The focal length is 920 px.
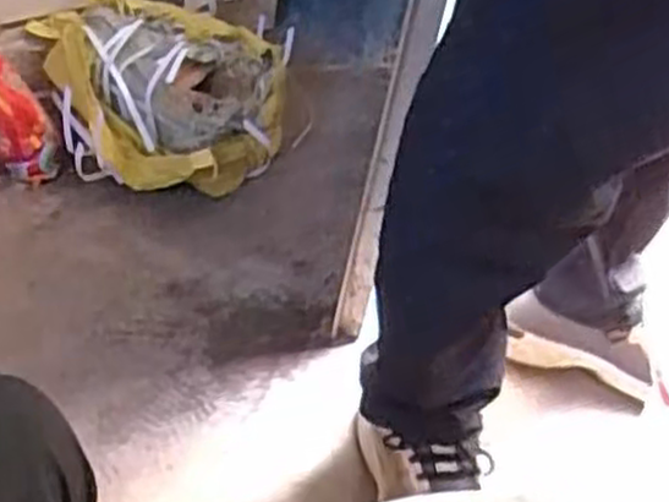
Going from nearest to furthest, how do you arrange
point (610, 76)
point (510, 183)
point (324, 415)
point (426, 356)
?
point (610, 76), point (510, 183), point (426, 356), point (324, 415)

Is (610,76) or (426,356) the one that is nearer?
(610,76)

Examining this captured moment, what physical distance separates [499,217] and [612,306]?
332 millimetres

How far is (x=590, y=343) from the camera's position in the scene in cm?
114.1

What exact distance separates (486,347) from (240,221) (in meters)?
0.502

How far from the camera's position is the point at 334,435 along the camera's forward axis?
1039 millimetres

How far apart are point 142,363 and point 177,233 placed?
0.225 m

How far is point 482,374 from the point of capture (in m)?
0.893

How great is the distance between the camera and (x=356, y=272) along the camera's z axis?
1.129m

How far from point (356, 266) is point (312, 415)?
0.188 meters

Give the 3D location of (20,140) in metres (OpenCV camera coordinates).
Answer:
(-0.440, -0.155, 1.232)

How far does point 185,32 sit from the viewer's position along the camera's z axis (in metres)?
1.310

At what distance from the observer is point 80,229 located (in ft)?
4.079

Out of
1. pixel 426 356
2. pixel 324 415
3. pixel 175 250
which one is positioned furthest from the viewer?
pixel 175 250

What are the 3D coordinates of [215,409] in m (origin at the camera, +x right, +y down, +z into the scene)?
(-0.137, 0.180, 1.048)

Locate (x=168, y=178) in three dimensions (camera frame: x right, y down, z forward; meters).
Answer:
(-0.232, -0.101, 1.261)

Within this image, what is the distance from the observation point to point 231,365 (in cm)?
110.2

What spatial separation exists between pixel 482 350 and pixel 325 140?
1.975ft

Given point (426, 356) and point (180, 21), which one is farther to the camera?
point (180, 21)

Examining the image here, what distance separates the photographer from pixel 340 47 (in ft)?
5.415

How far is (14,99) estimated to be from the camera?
1.214 meters

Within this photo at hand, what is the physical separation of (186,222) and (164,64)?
22.5 cm
